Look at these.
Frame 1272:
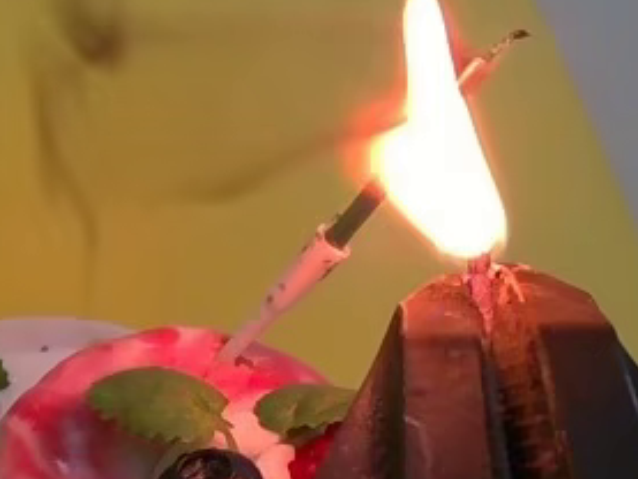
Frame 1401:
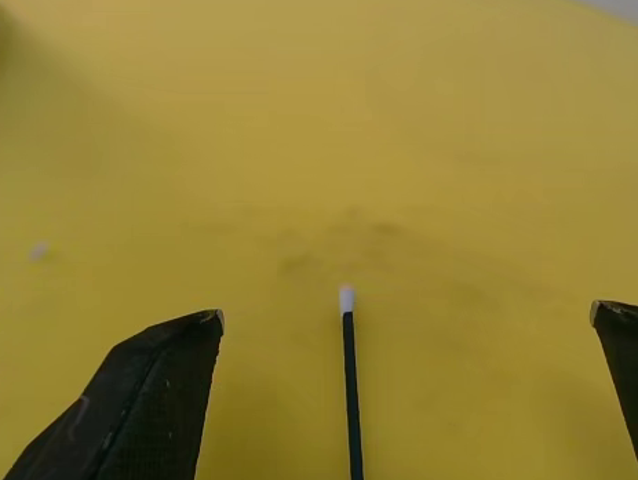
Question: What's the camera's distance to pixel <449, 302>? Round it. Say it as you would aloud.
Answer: thirteen centimetres

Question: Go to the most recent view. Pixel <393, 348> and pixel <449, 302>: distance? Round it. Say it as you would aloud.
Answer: two centimetres

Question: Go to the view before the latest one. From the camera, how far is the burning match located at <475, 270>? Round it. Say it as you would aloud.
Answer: ten centimetres

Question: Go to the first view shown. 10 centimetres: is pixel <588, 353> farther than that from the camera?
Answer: nope

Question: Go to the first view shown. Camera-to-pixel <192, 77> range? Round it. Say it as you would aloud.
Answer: twenty-seven centimetres

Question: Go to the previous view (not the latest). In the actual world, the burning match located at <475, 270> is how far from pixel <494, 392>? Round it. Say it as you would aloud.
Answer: three centimetres

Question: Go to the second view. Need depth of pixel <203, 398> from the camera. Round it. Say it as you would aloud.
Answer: nine centimetres

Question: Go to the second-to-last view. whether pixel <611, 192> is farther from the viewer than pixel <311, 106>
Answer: yep

